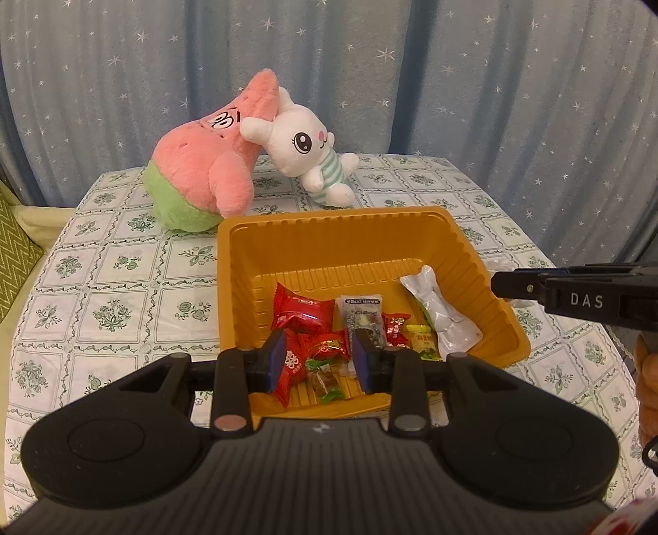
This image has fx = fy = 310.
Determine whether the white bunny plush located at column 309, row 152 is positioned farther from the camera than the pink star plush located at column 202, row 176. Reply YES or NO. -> YES
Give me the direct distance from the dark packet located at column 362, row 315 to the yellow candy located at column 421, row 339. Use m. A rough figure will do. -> about 0.07 m
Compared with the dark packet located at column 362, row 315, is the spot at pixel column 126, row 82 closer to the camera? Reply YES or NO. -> NO
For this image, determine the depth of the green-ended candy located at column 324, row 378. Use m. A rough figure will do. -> about 0.25 m
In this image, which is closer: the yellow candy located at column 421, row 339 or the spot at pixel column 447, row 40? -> the yellow candy located at column 421, row 339
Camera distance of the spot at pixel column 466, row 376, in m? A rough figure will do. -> about 0.08 m
